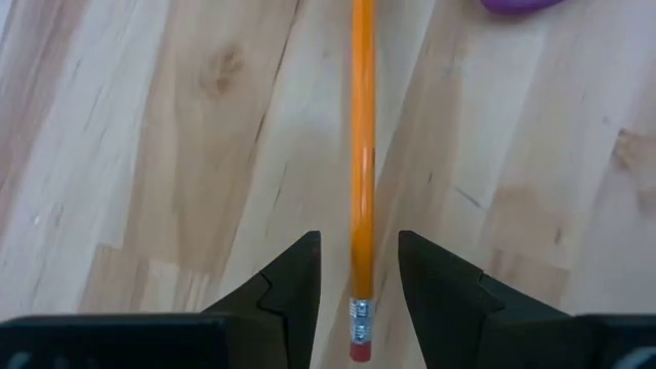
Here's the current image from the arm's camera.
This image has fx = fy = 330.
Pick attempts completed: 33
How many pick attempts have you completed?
I have completed 33 pick attempts.
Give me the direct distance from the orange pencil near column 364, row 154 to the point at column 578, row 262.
~10.5 cm.
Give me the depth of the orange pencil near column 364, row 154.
~11.5 cm.
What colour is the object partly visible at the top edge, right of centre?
It is purple.
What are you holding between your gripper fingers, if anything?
Nothing yet
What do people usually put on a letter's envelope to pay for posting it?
A postage stamp
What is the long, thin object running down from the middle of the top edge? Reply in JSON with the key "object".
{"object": "pencil"}
